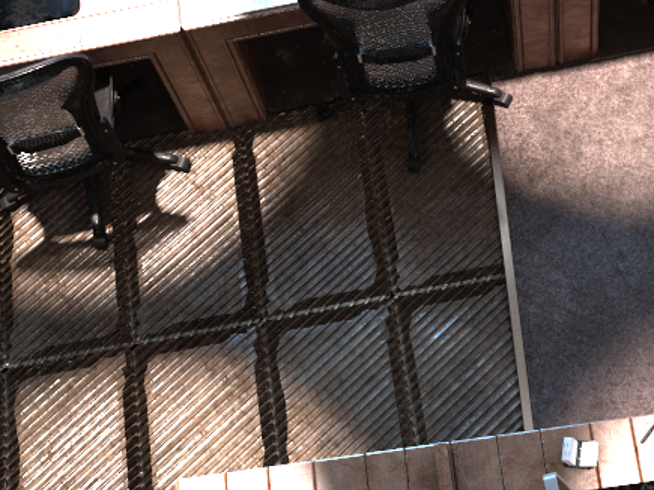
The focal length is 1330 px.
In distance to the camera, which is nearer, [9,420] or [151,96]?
[9,420]

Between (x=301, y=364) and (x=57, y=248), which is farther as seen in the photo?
(x=57, y=248)

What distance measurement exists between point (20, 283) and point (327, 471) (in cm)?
187

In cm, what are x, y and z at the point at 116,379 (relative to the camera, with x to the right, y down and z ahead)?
(-81, 52, 517)

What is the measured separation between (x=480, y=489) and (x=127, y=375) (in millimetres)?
1715

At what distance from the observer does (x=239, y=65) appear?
5135 millimetres

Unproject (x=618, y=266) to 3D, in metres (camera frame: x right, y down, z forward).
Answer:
(1.10, 0.08, 4.99)

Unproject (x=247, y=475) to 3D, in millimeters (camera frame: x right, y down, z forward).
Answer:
(-246, 717, 4154)

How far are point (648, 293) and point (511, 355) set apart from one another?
0.56 metres

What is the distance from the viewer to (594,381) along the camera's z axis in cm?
483

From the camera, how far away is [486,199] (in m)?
5.21

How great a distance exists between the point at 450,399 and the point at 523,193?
879 millimetres

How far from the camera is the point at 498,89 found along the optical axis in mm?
5322

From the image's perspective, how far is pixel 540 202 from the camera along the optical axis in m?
5.16

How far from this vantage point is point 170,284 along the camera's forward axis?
5302 mm

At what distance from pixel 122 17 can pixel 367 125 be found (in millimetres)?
1099

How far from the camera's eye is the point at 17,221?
554cm

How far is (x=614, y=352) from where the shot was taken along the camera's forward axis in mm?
4866

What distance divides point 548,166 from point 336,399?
1.24 meters

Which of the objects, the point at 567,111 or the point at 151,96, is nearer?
the point at 567,111

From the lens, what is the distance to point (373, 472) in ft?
13.4
